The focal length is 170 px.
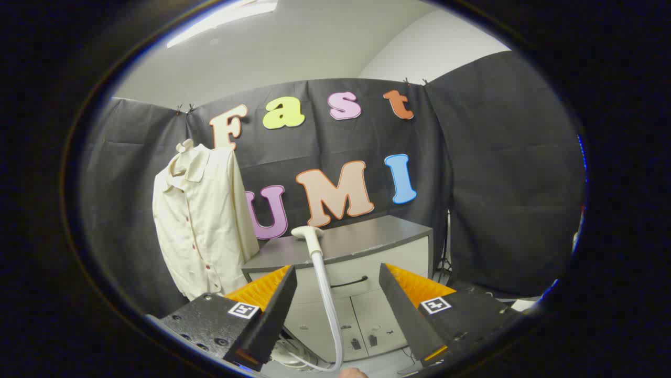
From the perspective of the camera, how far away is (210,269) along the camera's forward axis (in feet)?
1.11

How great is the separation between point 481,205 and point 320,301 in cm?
90.4

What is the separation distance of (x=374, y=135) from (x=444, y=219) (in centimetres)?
71.4

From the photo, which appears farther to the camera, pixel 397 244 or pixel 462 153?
pixel 462 153

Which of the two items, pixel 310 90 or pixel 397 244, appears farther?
pixel 310 90

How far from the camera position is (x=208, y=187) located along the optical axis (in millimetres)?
387

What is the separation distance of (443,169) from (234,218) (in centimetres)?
105.5

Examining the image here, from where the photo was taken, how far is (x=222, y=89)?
987 mm

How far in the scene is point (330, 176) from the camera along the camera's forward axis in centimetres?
81.5

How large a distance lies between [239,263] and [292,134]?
713 mm

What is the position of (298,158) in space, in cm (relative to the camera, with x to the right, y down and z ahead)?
(-20.8, -19.7, 79.5)

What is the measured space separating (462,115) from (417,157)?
1.448 ft

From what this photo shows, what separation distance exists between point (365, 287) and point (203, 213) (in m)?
0.52

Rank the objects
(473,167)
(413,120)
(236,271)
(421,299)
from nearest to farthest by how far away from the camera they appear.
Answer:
(421,299), (236,271), (473,167), (413,120)

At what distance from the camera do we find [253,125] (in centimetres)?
76.9

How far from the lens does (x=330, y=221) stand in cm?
81.5

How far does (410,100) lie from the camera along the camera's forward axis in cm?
89.2

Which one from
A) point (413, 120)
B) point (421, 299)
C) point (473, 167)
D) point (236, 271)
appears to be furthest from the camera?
point (413, 120)

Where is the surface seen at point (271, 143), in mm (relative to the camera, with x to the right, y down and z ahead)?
(-352, -299, 781)

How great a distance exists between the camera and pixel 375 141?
84.9 centimetres

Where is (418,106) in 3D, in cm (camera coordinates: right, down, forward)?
(51.3, -66.0, 88.8)

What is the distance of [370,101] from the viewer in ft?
2.83
